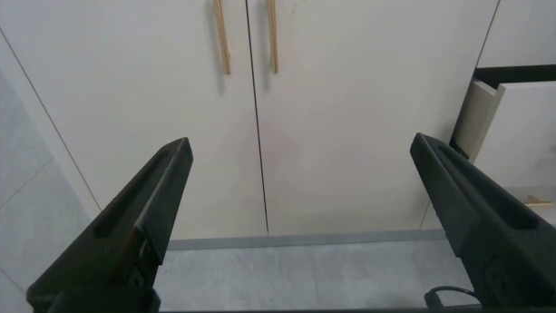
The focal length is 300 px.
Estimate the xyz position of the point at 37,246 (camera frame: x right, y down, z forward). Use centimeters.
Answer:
(-41.7, 15.6, 51.6)

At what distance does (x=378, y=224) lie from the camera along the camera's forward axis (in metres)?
0.688

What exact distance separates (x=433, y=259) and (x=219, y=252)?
0.534m

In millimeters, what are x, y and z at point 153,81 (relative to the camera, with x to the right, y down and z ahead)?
(-196, -119, 471)

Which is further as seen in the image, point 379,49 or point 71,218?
point 71,218

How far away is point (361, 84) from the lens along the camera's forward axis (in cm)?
48.4

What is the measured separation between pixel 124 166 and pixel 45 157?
0.129 metres

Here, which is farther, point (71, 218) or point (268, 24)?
point (71, 218)

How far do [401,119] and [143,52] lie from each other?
1.428 ft

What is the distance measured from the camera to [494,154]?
520 mm

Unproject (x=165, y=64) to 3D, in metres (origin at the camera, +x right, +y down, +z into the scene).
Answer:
(-0.172, -0.140, 0.456)

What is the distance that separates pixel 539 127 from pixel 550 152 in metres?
0.079

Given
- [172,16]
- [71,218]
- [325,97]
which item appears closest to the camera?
[172,16]

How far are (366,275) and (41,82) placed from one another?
2.458 feet

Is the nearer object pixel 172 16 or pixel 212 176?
pixel 172 16

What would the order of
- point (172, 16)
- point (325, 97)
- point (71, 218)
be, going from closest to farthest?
point (172, 16), point (325, 97), point (71, 218)

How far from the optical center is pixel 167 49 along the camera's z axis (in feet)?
1.452

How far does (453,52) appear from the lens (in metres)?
0.457

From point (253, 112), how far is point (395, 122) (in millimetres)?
251

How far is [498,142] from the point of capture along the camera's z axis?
50.4 cm

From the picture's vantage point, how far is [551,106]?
1.549 ft

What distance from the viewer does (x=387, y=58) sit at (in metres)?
0.460

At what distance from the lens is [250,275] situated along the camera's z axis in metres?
0.711
